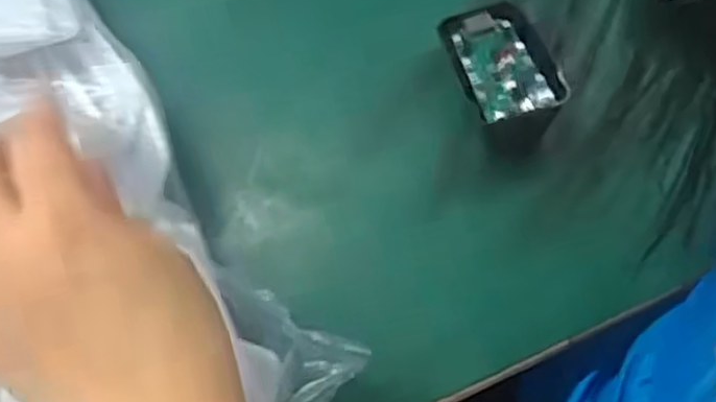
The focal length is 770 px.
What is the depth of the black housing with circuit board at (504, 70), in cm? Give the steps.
Edges: (480, 7), (530, 115)
Real size: about 5.5 cm
Size in pixels = sqrt((530 - 480)^2 + (115 - 7)^2) = 119 px
Depth = focal length * real size / size in pixels = 770 * 5.5 / 119 = 35.6 cm
